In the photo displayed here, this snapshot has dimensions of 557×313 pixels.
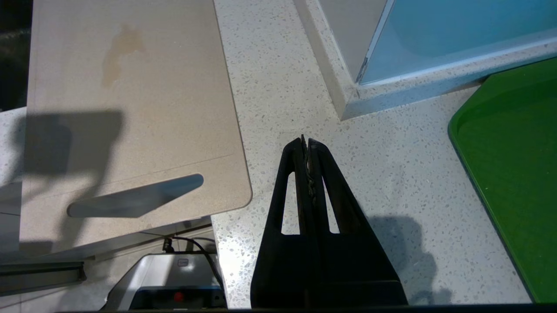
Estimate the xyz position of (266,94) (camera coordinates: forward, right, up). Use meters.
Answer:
(0.346, -0.015, 0.078)

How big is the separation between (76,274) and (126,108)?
3.153 feet

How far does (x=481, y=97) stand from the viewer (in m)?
0.31

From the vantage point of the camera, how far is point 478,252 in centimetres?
27.9

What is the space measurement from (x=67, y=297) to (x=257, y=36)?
1225 mm

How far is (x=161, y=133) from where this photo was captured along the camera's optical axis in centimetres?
33.4

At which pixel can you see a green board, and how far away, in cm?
[513,174], 30.2 cm

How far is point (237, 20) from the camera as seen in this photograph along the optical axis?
0.39 m

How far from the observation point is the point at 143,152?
0.33 meters

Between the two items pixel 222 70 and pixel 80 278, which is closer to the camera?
pixel 222 70

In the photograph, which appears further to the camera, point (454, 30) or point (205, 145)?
point (205, 145)

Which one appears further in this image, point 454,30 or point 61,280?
point 61,280

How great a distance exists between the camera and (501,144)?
314mm

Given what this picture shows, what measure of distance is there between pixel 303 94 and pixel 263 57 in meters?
0.08

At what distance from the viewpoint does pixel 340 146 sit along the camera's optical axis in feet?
1.05

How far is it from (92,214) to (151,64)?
7.89 inches

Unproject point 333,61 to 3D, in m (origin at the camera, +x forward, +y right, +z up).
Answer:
(0.305, 0.061, 0.106)

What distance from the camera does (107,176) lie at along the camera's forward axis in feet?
1.05
